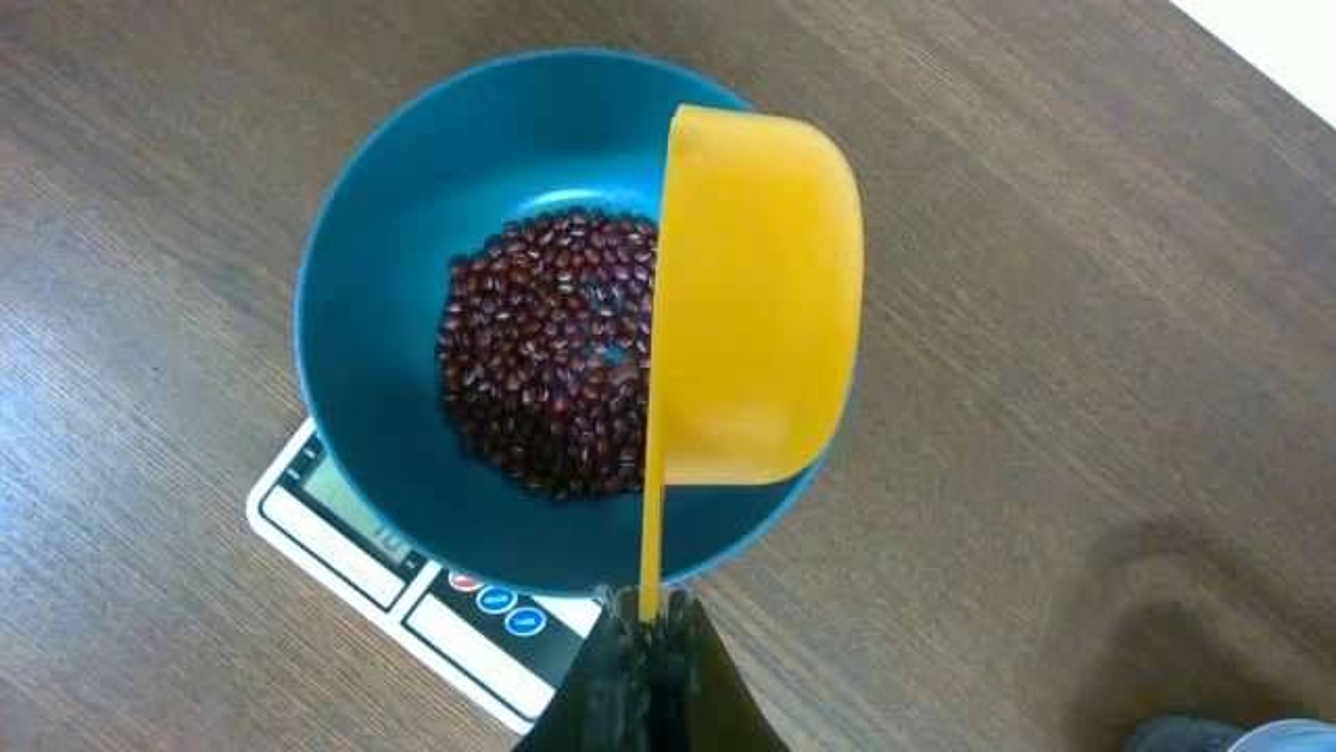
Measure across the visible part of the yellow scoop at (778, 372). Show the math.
Actual size ≈ 3.1 cm
Endpoints: (651, 362), (849, 378)
Apparent size = √((849 - 651)² + (378 - 362)²) = 199 px
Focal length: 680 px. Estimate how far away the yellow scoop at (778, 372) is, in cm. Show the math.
Depth = focal length · actual size / apparent size = 680 · 3.1 / 199 = 10.6 cm
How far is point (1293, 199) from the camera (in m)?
0.351
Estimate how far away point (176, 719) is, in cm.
27.0
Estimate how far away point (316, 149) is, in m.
0.306
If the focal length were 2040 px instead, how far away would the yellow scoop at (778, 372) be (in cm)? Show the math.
Depth = focal length · actual size / apparent size = 2040 · 3.1 / 199 = 31.8 cm
